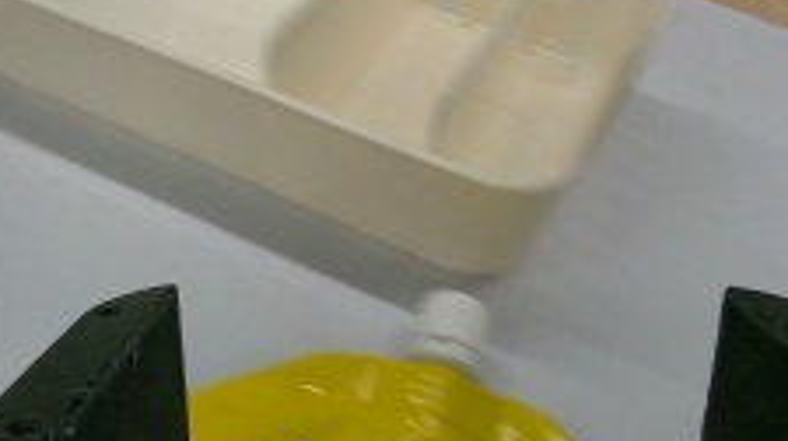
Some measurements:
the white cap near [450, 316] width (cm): 1.9
